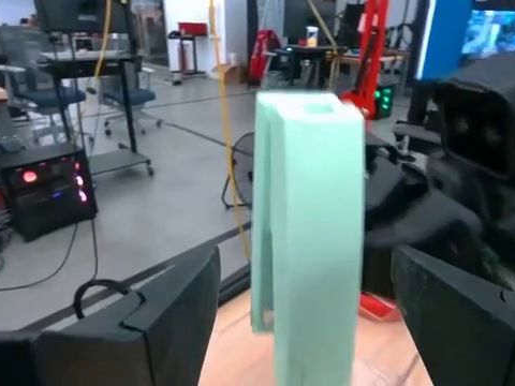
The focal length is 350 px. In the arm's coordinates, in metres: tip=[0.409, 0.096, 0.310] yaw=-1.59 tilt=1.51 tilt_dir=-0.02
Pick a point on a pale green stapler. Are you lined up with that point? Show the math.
Pale green stapler: at (307, 224)
Going straight down, the gripper lands at: (298, 300)
Offset right in the picture ≈ 0.001 m
Offset up in the picture ≈ 0.008 m
Picture right, in the arm's axes = (cos(yaw), sin(yaw)) = (cos(-1.59), sin(-1.59)) = (-0.019, -1.000)
Picture up, in the arm's axes = (-sin(yaw), cos(yaw)) = (1.000, -0.019)
Move = offset right × picture right + offset up × picture up = 0.001 × (-0.019, -1.000) + 0.008 × (1.000, -0.019) = (0.008, -0.001) m
New position = tip + move = (0.409, 0.096) + (0.008, -0.001) = (0.417, 0.095) m
Distance to move = √(0.008² + (-0.001)²) = 0.008 m
Lined up (within 0.02 m)? 0.008 < 0.02, so yes
